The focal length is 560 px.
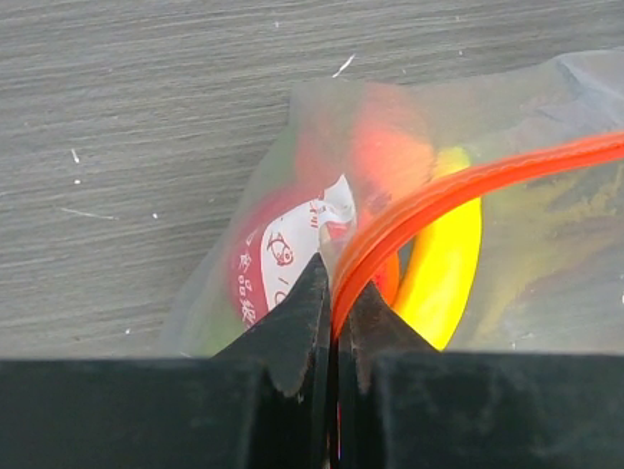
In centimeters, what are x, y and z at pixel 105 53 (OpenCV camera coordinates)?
(-14.0, -12.2, 38.0)

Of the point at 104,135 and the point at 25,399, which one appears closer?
the point at 25,399

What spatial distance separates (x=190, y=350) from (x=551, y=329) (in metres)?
0.223

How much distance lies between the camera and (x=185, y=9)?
38.6cm

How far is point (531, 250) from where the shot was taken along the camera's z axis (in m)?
0.357

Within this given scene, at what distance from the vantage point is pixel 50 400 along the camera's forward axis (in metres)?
0.035

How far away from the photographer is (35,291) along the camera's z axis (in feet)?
1.159

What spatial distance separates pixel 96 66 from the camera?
37.8cm

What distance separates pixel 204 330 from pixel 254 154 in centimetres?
11.6

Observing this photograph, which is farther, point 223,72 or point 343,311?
point 223,72

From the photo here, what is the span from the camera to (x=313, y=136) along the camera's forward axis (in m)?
0.370

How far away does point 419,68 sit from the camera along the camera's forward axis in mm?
379

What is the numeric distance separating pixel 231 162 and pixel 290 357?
11.62 inches

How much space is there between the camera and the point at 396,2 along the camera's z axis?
1.271ft

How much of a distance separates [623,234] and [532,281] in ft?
0.232

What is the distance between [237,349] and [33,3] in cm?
39.1

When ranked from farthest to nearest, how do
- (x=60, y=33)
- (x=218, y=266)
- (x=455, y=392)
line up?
(x=60, y=33), (x=218, y=266), (x=455, y=392)

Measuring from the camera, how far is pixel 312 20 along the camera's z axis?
38.5cm

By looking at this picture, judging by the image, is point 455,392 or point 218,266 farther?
point 218,266

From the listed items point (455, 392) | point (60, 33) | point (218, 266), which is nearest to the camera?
point (455, 392)

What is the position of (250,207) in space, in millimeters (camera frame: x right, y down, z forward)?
(-39, -18, 361)

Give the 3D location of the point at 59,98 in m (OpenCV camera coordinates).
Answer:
(-0.167, -0.090, 0.375)

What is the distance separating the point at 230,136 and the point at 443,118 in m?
0.143
